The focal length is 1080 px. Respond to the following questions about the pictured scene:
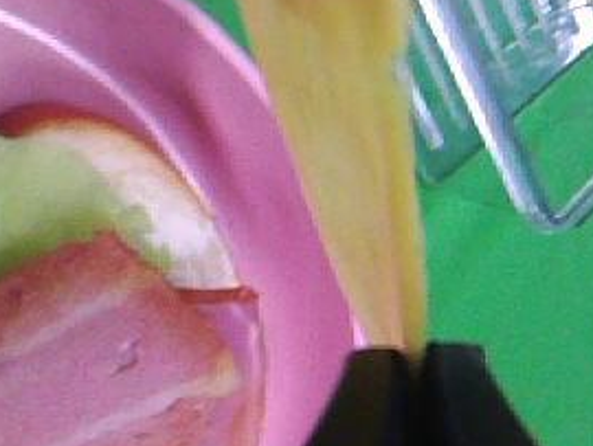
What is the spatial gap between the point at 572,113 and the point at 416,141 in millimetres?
49

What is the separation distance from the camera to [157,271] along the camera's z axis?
0.211 m

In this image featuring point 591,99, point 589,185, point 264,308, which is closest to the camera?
point 264,308

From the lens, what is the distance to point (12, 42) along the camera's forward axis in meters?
0.214

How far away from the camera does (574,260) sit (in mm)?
334

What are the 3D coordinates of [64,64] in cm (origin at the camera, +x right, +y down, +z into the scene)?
(-4.6, -3.2, 21.9)

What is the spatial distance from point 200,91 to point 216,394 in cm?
6.1

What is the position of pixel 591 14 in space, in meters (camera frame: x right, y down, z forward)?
(0.092, -0.065, 0.328)

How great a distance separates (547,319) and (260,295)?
120mm

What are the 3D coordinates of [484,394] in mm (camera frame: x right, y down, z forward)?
(18, 16, 104)

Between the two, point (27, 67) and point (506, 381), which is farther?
point (506, 381)

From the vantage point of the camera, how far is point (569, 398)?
1.109 feet

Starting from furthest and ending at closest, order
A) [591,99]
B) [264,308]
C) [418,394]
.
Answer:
1. [591,99]
2. [264,308]
3. [418,394]

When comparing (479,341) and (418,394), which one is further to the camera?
(479,341)

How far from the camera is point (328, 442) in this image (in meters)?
0.097

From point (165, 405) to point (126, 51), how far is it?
70 millimetres

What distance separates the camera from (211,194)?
0.235 m

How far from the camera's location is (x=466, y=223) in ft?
1.004

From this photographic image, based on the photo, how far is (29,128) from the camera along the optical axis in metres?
0.211

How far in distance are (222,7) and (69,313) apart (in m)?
0.087

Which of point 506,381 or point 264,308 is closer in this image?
point 264,308

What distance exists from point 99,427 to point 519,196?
0.108m

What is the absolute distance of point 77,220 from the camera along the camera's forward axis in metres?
0.208
